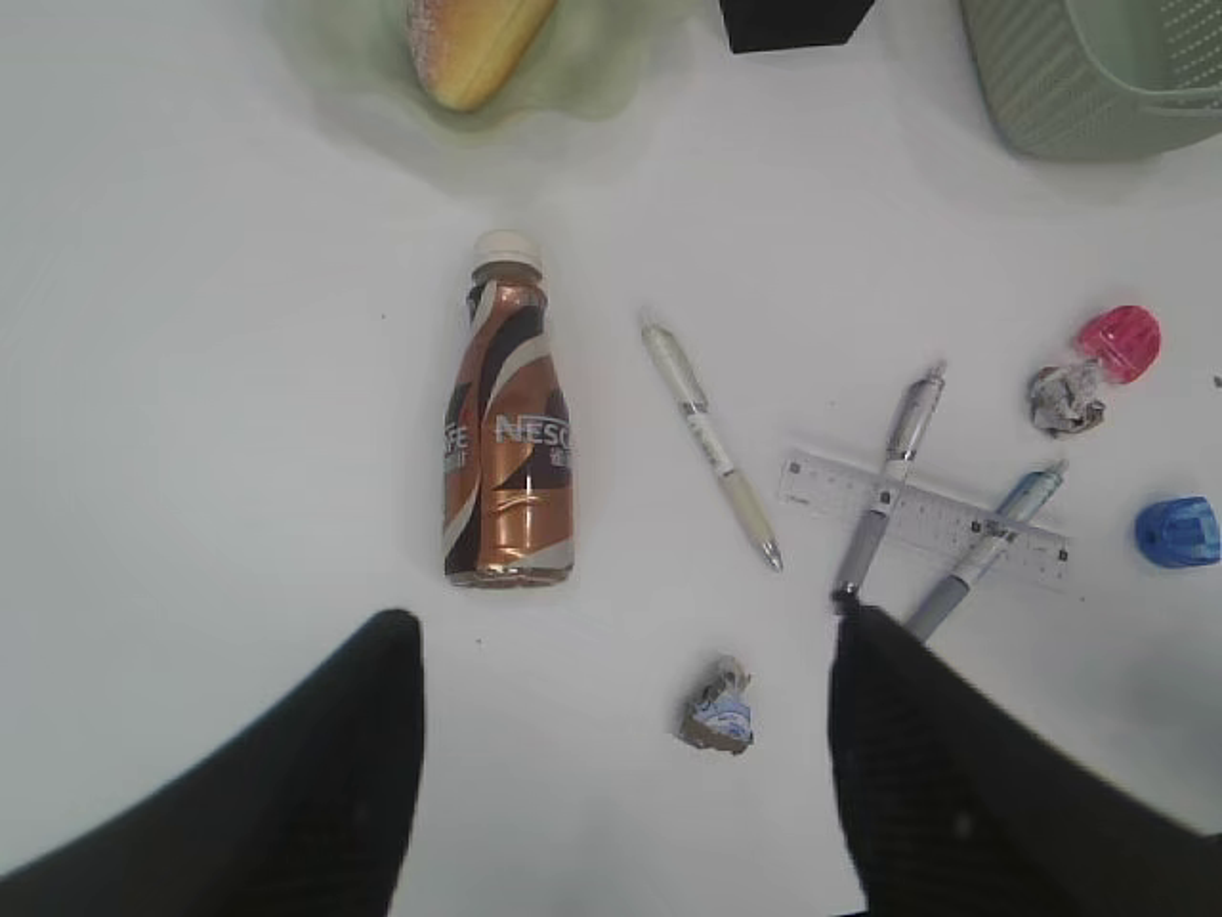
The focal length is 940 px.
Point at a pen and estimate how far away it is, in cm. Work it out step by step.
Location: (663, 348)
Opposite edges: (645, 311), (780, 568)
Size in pixels = sqrt((780 - 645)**2 + (568 - 311)**2) = 290 px
Actual size ~ 14.7 cm
Depth = focal length * actual size / size in pixels = 940 * 14.7 / 290 = 47.6 cm
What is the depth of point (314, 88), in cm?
47.4
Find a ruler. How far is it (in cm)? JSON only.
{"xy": [936, 524], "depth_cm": 48.7}
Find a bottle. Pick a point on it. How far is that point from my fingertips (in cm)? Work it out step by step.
Where the fingertips would meet: pixel (631, 675), depth ~ 12.0 cm
Bottle: pixel (506, 535), depth ~ 39.0 cm
Ahead = object depth - fingertip depth = 39.0 - 12.0 = 27.0 cm
Right of the fingertips ~ -4.7 cm
Down from the fingertips ~ 1.3 cm
Distance = sqrt(ahead**2 + right**2 + down**2) = sqrt(27.0**2 + (-4.7)**2 + 1.3**2) = 27.4 cm
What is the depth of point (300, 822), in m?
0.078
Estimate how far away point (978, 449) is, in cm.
50.7
